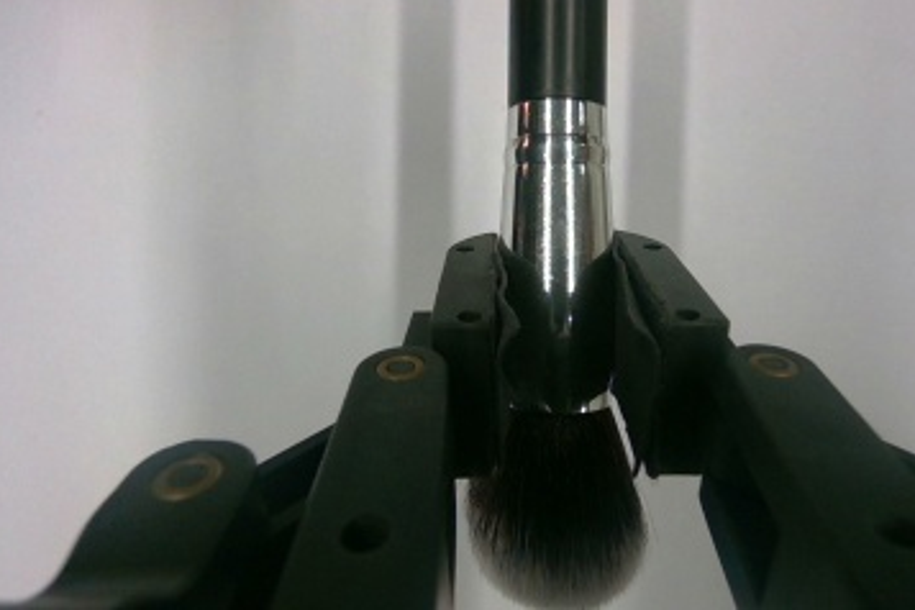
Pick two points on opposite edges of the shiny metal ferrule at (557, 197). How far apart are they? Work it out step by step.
Actual size ≈ 3.8 cm
Edges: (557, 98), (557, 337)
Size in pixels = 337 − 98 = 239 px
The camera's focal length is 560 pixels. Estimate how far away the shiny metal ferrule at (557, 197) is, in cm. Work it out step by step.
Depth = focal length × actual size / size in pixels = 560 × 3.8 / 239 = 8.9 cm
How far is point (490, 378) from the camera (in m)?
0.078
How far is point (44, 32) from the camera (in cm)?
17.9
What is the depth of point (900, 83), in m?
0.188
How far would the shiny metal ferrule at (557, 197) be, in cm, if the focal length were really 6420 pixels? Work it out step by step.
Depth = focal length × actual size / size in pixels = 6420 × 3.8 / 239 = 102.1 cm
